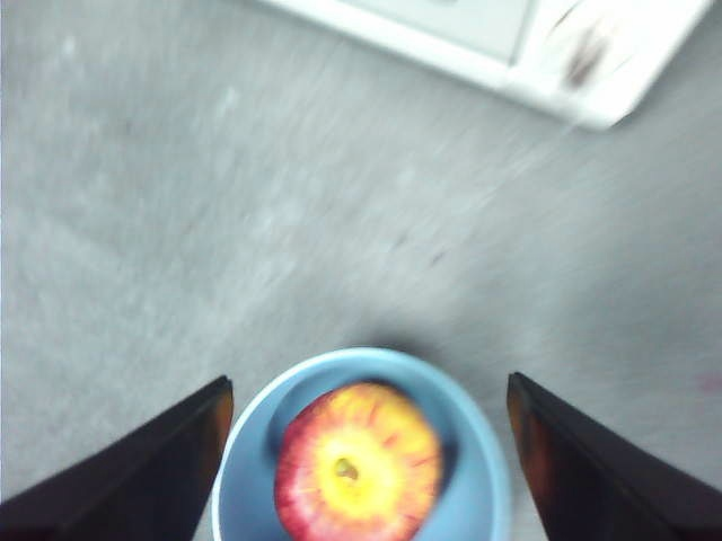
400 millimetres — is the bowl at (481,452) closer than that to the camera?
yes
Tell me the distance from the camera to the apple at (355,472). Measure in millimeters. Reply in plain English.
About 206 millimetres.
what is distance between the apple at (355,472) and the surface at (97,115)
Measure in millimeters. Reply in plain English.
approx 277 millimetres
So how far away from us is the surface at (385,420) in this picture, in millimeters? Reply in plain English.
Maybe 208 millimetres.
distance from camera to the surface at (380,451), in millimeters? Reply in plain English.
The depth is 203 millimetres.
